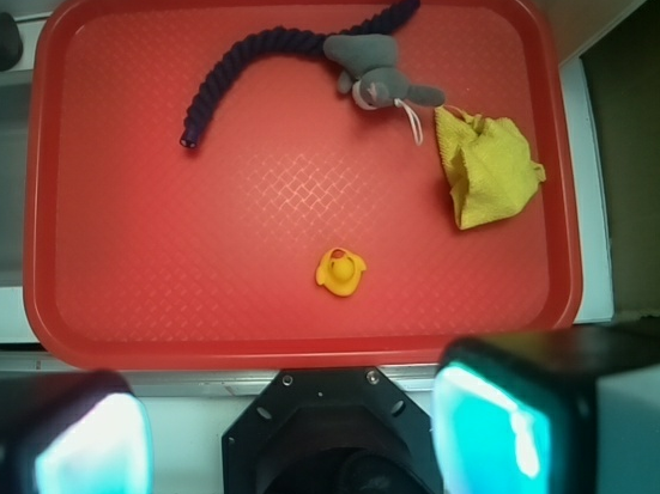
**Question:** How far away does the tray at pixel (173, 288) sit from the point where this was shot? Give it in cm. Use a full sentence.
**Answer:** Measured from the camera, the tray at pixel (173, 288) is 27.3 cm away.

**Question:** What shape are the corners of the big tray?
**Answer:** Rounded

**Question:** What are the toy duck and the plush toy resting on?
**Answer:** They are resting on a red tray with a textured surface.

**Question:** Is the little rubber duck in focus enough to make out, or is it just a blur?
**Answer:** Clear enough to make out

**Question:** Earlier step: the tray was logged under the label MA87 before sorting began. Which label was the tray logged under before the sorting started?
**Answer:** MA87

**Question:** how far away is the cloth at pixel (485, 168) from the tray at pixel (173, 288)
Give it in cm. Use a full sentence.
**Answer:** The distance separating the tray at pixel (173, 288) and the cloth at pixel (485, 168) is roughly 23.5 cm.

